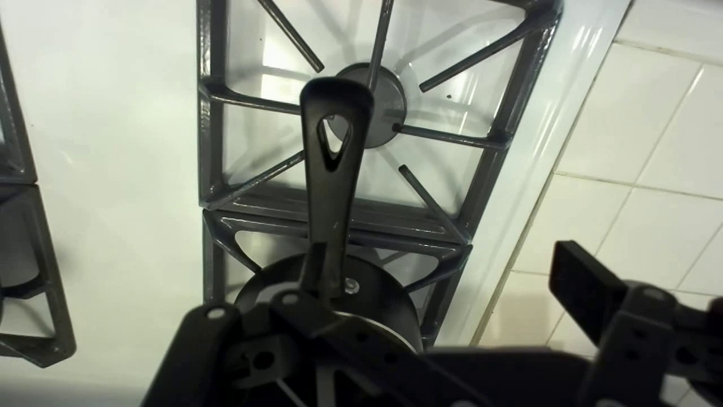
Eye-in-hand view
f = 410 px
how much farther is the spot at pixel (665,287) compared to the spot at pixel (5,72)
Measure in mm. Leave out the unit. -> 135
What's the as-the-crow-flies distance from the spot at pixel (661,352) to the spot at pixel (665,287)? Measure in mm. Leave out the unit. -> 453
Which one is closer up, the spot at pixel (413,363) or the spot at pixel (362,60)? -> spot at pixel (413,363)
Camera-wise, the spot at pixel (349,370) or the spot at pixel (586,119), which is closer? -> spot at pixel (349,370)
